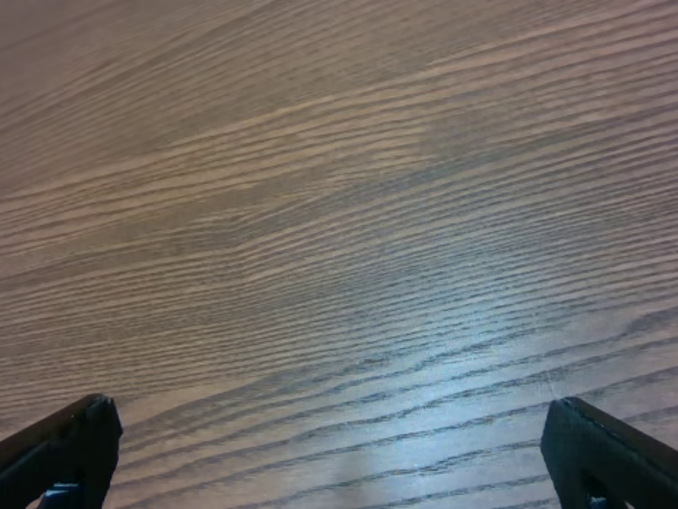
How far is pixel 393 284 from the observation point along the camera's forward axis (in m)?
0.206

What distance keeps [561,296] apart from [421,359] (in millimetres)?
61

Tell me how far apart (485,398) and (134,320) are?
177 millimetres

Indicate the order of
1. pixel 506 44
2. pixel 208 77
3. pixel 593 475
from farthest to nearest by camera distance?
pixel 208 77, pixel 506 44, pixel 593 475

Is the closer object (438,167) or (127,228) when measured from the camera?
(438,167)

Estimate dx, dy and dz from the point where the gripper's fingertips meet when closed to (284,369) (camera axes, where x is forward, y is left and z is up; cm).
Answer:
(10.8, 2.2, -1.7)

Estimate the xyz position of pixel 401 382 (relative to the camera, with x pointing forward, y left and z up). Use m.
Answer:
(0.185, -0.025, -0.052)

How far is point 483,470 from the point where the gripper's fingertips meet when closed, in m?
0.096

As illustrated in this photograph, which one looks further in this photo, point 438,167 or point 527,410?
point 438,167

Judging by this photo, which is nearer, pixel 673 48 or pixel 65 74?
pixel 673 48

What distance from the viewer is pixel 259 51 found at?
318 mm

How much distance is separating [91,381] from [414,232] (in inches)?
7.05

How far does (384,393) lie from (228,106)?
0.697ft

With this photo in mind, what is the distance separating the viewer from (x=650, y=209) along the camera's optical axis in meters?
0.188

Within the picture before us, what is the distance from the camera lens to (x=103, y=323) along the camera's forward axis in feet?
0.806

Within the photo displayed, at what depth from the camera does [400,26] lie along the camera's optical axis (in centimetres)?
28.7

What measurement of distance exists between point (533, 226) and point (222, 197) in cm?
16.5

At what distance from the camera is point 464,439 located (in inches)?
6.66

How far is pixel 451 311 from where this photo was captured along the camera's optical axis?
0.634ft

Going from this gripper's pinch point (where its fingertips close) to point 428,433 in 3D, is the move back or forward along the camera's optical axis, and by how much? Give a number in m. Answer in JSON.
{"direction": "forward", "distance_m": 0.079}

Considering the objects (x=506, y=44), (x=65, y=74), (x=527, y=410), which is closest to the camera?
(x=527, y=410)

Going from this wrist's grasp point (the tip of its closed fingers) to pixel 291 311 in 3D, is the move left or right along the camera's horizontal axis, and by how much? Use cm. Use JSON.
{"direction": "left", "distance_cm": 2.0}

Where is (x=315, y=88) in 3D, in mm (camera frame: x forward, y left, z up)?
(283, 14, 103)

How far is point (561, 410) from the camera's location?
9.0 centimetres

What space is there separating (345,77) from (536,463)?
22.7cm

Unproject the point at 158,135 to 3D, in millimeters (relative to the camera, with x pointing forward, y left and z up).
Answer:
(308, 122, 81)

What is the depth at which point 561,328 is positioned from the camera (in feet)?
0.582
